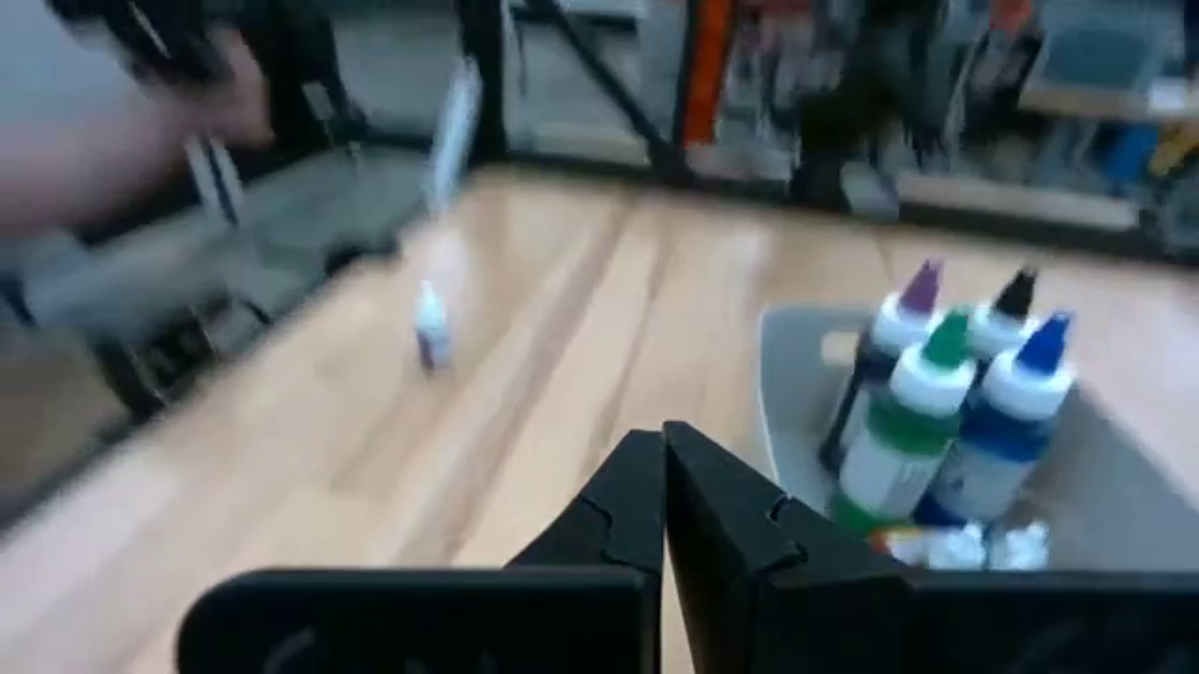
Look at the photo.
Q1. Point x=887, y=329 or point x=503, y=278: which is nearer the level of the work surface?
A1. point x=503, y=278

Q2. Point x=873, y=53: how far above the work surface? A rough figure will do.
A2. approximately 18 centimetres

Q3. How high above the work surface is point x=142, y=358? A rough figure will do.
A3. approximately 4 centimetres

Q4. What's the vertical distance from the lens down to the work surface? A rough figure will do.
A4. approximately 23 centimetres

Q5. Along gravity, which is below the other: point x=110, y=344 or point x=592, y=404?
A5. point x=592, y=404

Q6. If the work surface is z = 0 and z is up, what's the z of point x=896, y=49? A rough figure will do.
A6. approximately 18 centimetres

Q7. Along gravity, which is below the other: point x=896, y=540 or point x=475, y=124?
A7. point x=896, y=540

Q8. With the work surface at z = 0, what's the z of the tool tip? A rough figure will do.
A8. approximately 16 centimetres

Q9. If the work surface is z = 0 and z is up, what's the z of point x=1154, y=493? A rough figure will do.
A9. approximately 8 centimetres

